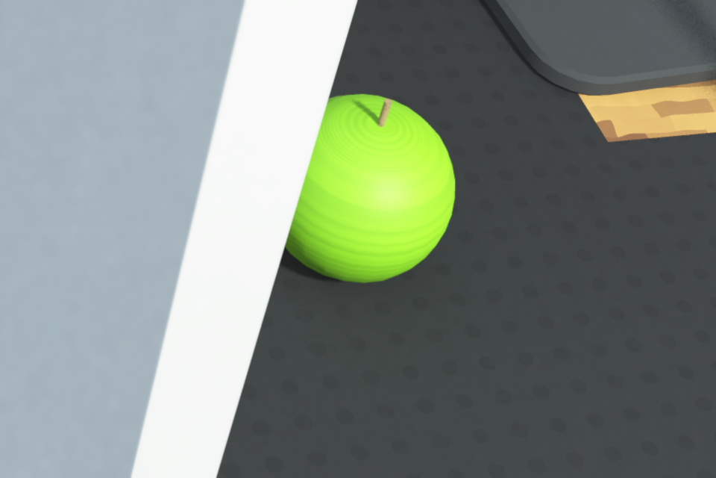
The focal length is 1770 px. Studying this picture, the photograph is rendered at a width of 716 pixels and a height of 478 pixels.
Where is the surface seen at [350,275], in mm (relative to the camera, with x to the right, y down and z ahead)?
(-2, 12, 583)

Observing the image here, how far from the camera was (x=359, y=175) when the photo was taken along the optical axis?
56.5cm

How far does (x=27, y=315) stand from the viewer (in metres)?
0.465

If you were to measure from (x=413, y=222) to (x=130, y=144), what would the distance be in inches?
8.70

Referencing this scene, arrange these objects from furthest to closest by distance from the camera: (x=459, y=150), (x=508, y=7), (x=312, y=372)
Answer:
1. (x=508, y=7)
2. (x=459, y=150)
3. (x=312, y=372)

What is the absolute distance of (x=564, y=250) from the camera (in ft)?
2.108

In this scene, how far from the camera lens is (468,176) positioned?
65.8cm

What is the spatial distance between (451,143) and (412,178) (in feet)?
0.336

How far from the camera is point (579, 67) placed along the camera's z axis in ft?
2.307

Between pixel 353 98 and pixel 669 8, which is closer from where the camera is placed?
pixel 353 98

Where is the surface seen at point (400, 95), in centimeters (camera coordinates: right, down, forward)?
(1.6, -5.5, 68.1)

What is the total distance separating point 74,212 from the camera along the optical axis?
1.344 ft

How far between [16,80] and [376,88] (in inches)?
9.68

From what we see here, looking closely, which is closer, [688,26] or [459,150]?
[459,150]

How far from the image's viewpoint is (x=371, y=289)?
60.6cm

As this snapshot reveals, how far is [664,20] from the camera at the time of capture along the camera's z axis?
73.9 cm

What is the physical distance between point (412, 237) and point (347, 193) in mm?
27

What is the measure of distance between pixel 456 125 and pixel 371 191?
12.0 centimetres

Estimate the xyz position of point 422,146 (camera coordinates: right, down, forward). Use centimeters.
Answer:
(2.1, -3.0, 57.7)

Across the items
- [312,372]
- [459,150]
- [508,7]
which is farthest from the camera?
[508,7]

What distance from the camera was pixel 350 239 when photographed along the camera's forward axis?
0.569 meters

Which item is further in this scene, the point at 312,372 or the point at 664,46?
the point at 664,46

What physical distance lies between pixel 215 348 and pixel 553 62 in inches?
14.66
